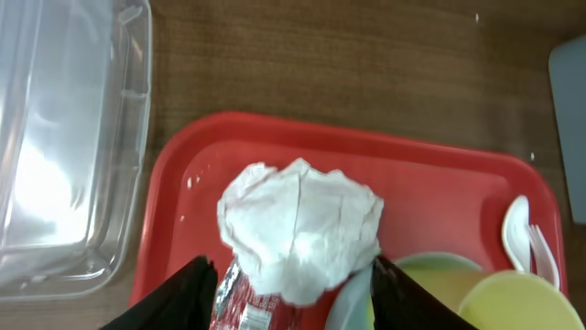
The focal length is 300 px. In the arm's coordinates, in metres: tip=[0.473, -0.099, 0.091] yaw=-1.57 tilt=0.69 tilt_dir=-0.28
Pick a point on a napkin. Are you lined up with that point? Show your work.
Napkin: pixel (298, 228)
Going straight down, the gripper lands at: (263, 253)
Offset right in the picture: about 0.018 m
Offset up in the picture: about 0.013 m
Picture right, in the arm's axes = (cos(yaw), sin(yaw)) = (cos(-1.57), sin(-1.57)) = (0.001, -1.000)
Picture up, in the arm's axes = (-sin(yaw), cos(yaw)) = (1.000, 0.001)
Move = offset right * picture right + offset up * picture up = 0.018 * (0.001, -1.000) + 0.013 * (1.000, 0.001) = (0.013, -0.018) m
Goal = tip + move = (0.473, -0.099) + (0.013, -0.018) = (0.486, -0.117) m
Length of the move = sqrt(0.013^2 + (-0.018)^2) = 0.022 m
Lined up (within 0.02 m)? 0.022 >= 0.02, so no
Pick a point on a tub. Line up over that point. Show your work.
Tub: pixel (55, 165)
Going straight down, the gripper lands at: (263, 253)
Offset right in the picture: about -0.119 m
Offset up in the picture: about 0.047 m
Picture right, in the arm's axes = (cos(yaw), sin(yaw)) = (cos(-1.57), sin(-1.57)) = (0.001, -1.000)
Picture up, in the arm's axes = (-sin(yaw), cos(yaw)) = (1.000, 0.001)
Move = offset right * picture right + offset up * picture up = -0.119 * (0.001, -1.000) + 0.047 * (1.000, 0.001) = (0.047, 0.119) m
Goal = tip + move = (0.473, -0.099) + (0.047, 0.119) = (0.520, 0.020) m
Length of the move = sqrt(0.047^2 + 0.119^2) = 0.128 m
Lined up to begin with (within 0.02 m)? 0.128 >= 0.02, so no
